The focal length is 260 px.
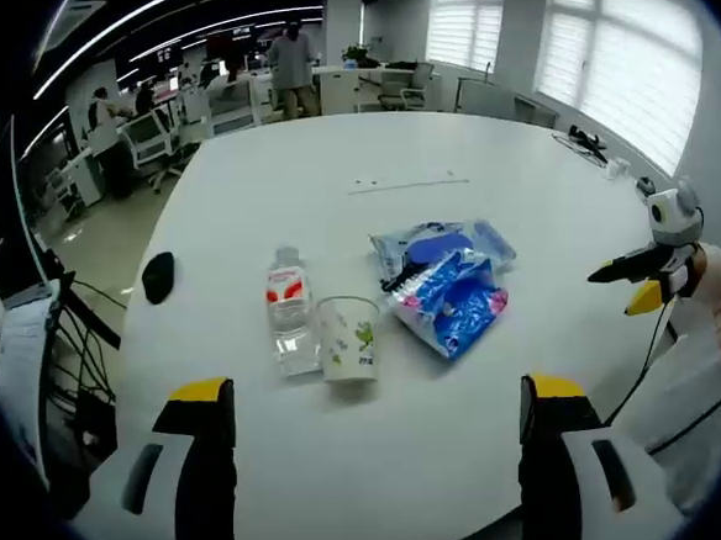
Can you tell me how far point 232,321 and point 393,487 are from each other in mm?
278

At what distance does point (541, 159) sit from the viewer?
0.725m

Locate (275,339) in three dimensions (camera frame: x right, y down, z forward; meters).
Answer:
(-0.089, 0.072, 0.256)

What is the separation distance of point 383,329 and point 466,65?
4.010 m

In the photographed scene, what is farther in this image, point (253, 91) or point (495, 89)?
point (253, 91)

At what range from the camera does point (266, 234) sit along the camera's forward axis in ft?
1.401

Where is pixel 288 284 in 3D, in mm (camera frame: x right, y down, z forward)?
(-82, 16, 288)

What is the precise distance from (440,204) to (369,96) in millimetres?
3185

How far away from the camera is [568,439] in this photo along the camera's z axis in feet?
0.628

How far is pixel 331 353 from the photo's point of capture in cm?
23.8

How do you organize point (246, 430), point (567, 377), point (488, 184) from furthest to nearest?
point (488, 184) > point (567, 377) > point (246, 430)

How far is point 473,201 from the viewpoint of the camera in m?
0.499

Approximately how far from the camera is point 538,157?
2.432ft

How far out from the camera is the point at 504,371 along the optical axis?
0.267 metres

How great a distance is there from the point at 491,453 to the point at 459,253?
0.259 metres

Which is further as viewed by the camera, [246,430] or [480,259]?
[480,259]

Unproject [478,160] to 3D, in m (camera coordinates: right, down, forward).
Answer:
(0.332, -0.312, 0.644)

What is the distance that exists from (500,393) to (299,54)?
290.8 centimetres

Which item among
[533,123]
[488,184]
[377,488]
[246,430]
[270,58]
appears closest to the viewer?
[377,488]

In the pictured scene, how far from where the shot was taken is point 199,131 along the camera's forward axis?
2920 millimetres

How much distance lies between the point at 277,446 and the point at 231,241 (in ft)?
1.106

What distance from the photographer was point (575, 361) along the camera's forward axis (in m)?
0.259
